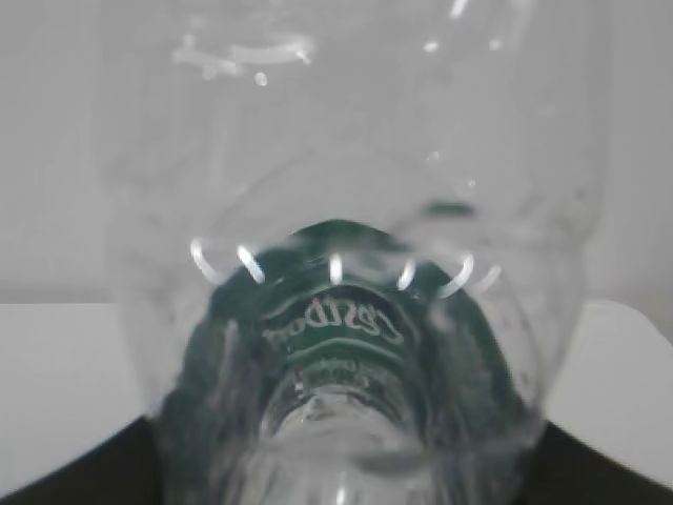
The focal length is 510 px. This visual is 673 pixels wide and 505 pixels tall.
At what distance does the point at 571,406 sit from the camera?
338 mm

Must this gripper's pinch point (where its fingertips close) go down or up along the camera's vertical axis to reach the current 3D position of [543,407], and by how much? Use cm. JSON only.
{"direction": "down", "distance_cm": 7.4}

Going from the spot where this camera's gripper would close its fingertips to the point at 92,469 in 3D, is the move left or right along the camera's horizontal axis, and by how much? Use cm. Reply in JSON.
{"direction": "left", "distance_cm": 3.0}

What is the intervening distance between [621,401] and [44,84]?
468 mm

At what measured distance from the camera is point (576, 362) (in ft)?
1.240

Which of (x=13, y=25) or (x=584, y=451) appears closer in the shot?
(x=584, y=451)

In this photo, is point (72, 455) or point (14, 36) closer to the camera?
point (72, 455)

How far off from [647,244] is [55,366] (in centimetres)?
48.4

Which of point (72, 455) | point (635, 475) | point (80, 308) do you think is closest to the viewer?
point (635, 475)

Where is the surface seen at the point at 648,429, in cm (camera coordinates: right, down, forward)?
(19.0, 12.0, 31.9)

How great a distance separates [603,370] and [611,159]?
0.163 m

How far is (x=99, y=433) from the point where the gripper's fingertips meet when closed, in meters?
0.274

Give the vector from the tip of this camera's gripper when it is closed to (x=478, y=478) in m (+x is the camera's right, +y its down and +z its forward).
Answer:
(0.021, 0.009, -0.048)

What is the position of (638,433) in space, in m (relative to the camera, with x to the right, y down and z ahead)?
(0.182, 0.122, 0.316)

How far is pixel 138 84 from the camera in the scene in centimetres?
35.5

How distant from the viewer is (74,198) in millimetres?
441

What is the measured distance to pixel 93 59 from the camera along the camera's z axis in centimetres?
38.4

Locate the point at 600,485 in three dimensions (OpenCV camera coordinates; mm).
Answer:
(31, 30, 61)

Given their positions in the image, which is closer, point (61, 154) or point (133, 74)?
point (133, 74)

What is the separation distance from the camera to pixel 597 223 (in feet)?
1.417

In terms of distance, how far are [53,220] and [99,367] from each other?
14.7 centimetres

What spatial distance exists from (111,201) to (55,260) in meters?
0.088

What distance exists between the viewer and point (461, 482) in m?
0.083

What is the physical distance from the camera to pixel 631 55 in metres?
0.370

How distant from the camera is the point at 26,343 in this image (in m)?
0.414

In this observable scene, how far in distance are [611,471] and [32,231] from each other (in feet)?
1.635

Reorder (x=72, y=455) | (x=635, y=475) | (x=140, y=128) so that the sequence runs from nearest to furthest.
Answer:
(x=635, y=475)
(x=72, y=455)
(x=140, y=128)
